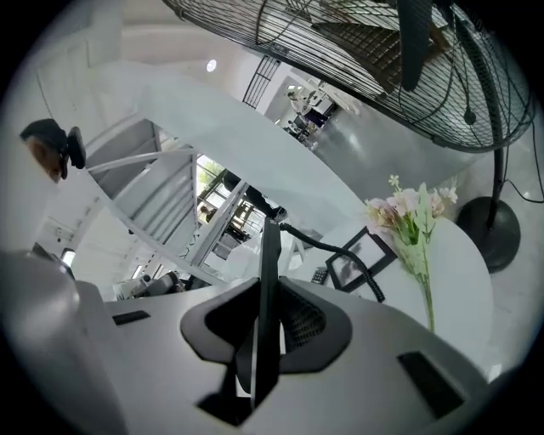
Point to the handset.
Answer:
(265, 281)

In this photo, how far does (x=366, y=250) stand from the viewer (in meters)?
0.25

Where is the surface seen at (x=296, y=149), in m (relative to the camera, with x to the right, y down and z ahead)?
(0.093, -0.279, 0.512)

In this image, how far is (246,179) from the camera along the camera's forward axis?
581 mm

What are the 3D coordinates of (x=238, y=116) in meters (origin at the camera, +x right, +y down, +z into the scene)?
(-0.144, -0.390, 0.432)

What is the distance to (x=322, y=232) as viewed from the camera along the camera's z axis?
2.260 ft

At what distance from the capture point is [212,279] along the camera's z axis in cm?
40.9

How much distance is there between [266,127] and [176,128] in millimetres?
442

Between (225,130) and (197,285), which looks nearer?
(225,130)

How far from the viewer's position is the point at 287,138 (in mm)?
503

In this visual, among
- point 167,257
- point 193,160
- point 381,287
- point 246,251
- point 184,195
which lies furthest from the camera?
point 246,251

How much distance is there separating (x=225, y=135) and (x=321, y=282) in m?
0.61

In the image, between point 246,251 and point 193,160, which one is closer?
point 193,160

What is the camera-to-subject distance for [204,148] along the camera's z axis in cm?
51.0

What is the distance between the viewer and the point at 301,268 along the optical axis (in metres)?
0.44

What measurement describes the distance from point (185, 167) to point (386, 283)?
1.15 m

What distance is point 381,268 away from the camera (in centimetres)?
20.4

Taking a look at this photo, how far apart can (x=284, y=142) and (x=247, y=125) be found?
163 mm
